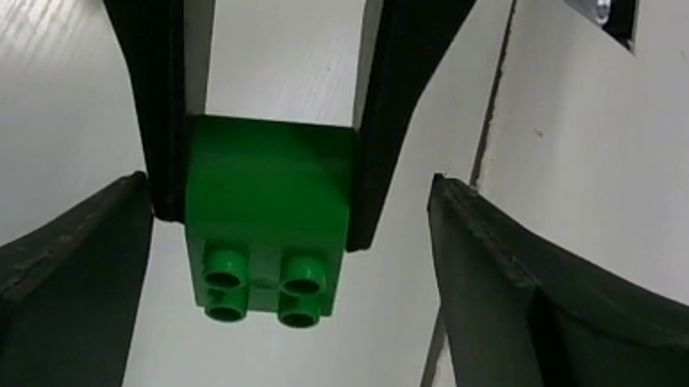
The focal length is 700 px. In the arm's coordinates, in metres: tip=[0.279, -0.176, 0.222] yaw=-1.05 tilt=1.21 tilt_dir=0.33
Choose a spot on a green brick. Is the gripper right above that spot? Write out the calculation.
Green brick: pixel (266, 191)
Spot straight below the gripper: (287, 194)
Gap right in the image ≈ -0.010 m
Gap up in the image ≈ -0.002 m
Image right, in the arm's axes = (cos(yaw), sin(yaw)) = (cos(-1.05), sin(-1.05)) = (0.498, -0.867)
Image up, in the arm's axes = (-sin(yaw), cos(yaw)) = (0.867, 0.498)
Move = gap right * image right + gap up * image up = -0.010 * (0.498, -0.867) + (-0.002) * (0.867, 0.498) = (-0.007, 0.008) m
Target = tip + move = (0.279, -0.176) + (-0.007, 0.008) = (0.272, -0.168) m
Length of the move = sqrt((-0.007)^2 + 0.008^2) = 0.011 m
Lined up (within 0.02 m)? 0.011 < 0.02, so yes
